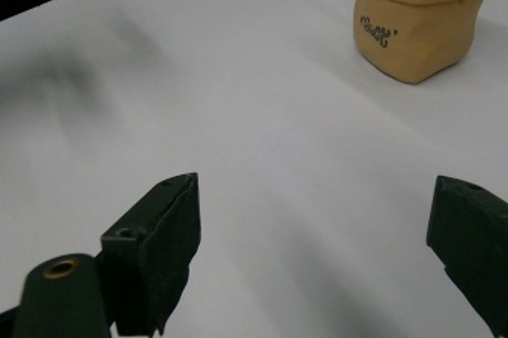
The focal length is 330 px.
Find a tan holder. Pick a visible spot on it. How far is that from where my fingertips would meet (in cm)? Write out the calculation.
Where the fingertips would meet: pixel (307, 193), depth: about 11.2 cm
Tan holder: pixel (412, 36), depth: about 20.1 cm
Ahead = object depth - fingertip depth = 20.1 - 11.2 = 8.9 cm
Right of the fingertips: about 7.2 cm
Down from the fingertips: about -9.0 cm
Total distance = sqrt(ahead^2 + right^2 + down^2) = sqrt(8.9^2 + 7.2^2 + (-9.0)^2) = 14.6 cm
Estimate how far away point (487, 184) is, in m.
0.174
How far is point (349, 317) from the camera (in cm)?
14.8
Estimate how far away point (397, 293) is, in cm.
15.0
